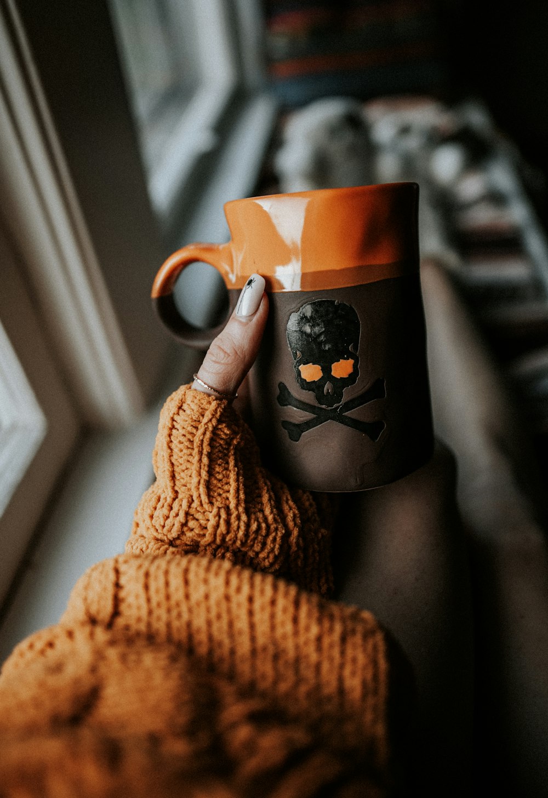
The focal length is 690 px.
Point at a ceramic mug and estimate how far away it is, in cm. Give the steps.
Pixel: (327, 331)
Endpoints: (296, 194), (363, 489)
Span in the image = sqrt((363 - 296)^2 + (489 - 194)^2) = 303 px
Real span ≈ 11.5 cm
Depth = focal length * real span / span in the image = 690 * 11.5 / 303 = 26.2 cm
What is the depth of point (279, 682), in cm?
21.4
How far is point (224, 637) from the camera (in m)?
0.219
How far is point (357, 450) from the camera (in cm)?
27.0
